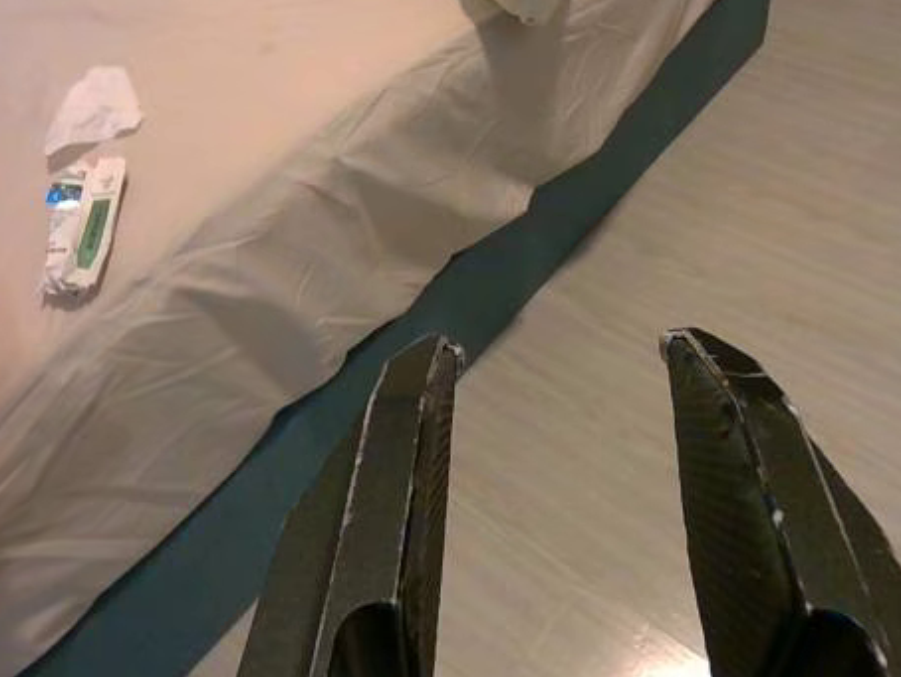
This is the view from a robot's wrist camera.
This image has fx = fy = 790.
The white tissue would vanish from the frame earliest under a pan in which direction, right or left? right
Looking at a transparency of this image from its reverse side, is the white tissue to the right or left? right
